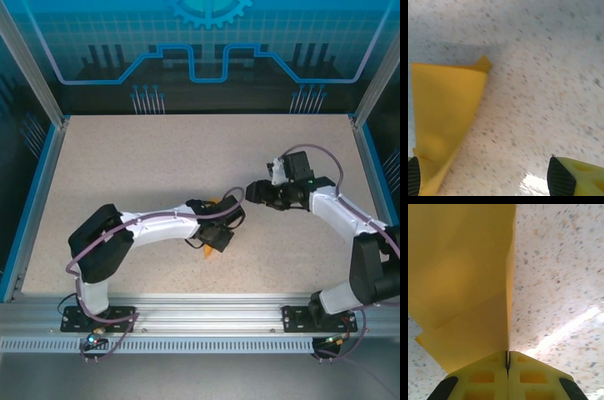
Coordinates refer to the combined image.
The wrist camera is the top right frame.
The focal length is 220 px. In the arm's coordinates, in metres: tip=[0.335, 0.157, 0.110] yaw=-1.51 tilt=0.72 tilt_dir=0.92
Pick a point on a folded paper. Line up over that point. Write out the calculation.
Folded paper: at (446, 112)
Where the gripper would land: (554, 127)
Error right in the picture ≈ -0.096 m
Error up in the picture ≈ 0.009 m
Picture right, in the arm's axes = (cos(yaw), sin(yaw)) = (cos(-1.51), sin(-1.51)) = (0.061, -0.998)
Picture up, in the arm's axes = (-sin(yaw), cos(yaw)) = (0.998, 0.061)
Move = error right * picture right + error up * picture up = -0.096 * (0.061, -0.998) + 0.009 * (0.998, 0.061) = (0.003, 0.096) m
Target = tip + move = (0.335, 0.157) + (0.003, 0.096) = (0.338, 0.253) m
Length of the move = sqrt(0.003^2 + 0.096^2) = 0.096 m
Already lined up (within 0.02 m)? 0.096 >= 0.02, so no
